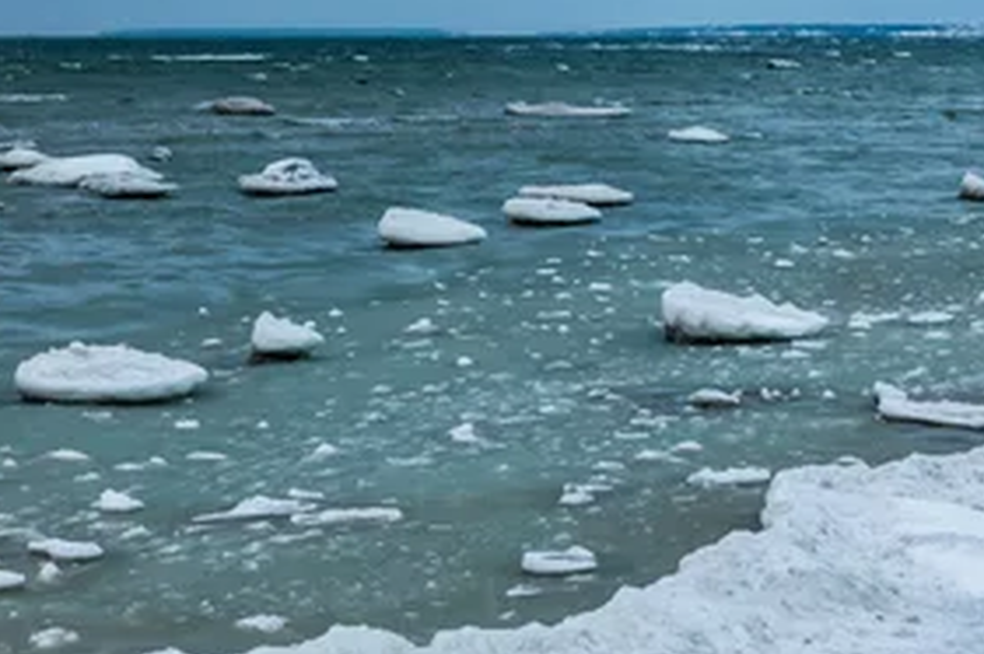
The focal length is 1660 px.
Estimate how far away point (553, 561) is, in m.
7.70
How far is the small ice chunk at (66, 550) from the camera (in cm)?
789.1
